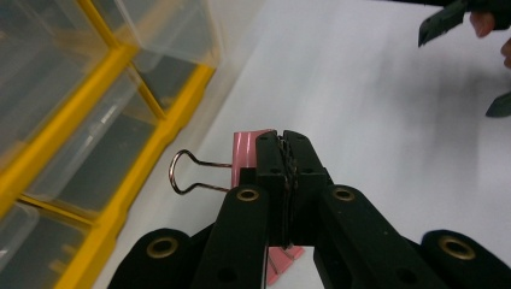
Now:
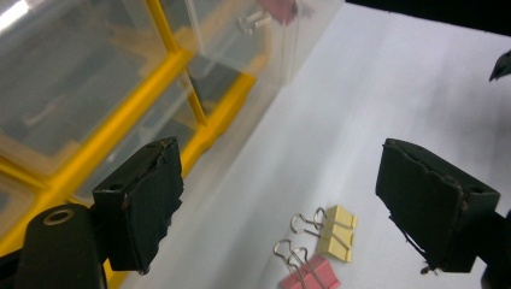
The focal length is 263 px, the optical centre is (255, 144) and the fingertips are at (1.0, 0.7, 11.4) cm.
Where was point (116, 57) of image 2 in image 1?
[59, 57]
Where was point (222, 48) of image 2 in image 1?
[167, 41]
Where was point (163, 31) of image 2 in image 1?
[101, 30]
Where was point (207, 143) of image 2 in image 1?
[169, 137]
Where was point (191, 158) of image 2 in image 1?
[153, 153]
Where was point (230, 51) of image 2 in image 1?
[178, 43]
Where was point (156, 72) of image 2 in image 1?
[99, 68]
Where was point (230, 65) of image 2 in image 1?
[182, 57]
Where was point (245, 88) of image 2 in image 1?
[203, 80]
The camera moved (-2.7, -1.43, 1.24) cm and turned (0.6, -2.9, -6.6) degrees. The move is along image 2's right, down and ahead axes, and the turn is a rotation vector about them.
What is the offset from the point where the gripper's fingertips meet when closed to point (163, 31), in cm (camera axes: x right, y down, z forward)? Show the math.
Same point in image 1: (101, 30)
Lens distortion: small
With the camera's turn undone = (101, 30) rotated by (-0.6, 2.9, 6.6) degrees = (132, 21)
Shift in x = 132 - 163 = -31 px
Pixels from centre = 132 - 255 = -123 px
Depth = (focal length × move right - pixels from centre × move ahead) / shift = (263 × (-2.7) - (-123) × 1.24) / (-31) = (-710.1 - (-152.52)) / (-31) = -557.58 / (-31) = 18.0 cm
Right of the camera = (x - centre x) × depth / focal length = (163 - 255) × 18.0 / 263 = -6.3 cm
Down from the camera = (y - centre y) × depth / focal length = (31 - 144) × 18.0 / 263 = -7.7 cm
Offset = (right, down, depth) - fingertips = (-6.3, -7.7, 18.0) - (1.0, 0.7, 11.4) = (-7.3, -8.4, 6.6) cm
Between the fingers? no
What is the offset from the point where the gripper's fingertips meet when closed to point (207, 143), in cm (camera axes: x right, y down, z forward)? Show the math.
Same point in image 1: (169, 137)
Lens distortion: small
With the camera's turn undone = (169, 137) rotated by (-0.6, 2.9, 6.6) degrees = (185, 131)
Shift in x = 185 - 207 = -22 px
Pixels from centre = 185 - 255 = -70 px
Depth = (focal length × move right - pixels from centre × move ahead) / shift = (263 × (-2.7) - (-70) × 1.24) / (-22) = (-710.1 - (-86.8)) / (-22) = -623.3 / (-22) = 28.3 cm
Right of the camera = (x - centre x) × depth / focal length = (207 - 255) × 28.3 / 263 = -5.2 cm
Down from the camera = (y - centre y) × depth / focal length = (143 - 144) × 28.3 / 263 = -0.1 cm
Offset = (right, down, depth) - fingertips = (-5.2, -0.1, 28.3) - (1.0, 0.7, 11.4) = (-6.2, -0.8, 16.9) cm
Between the fingers? no
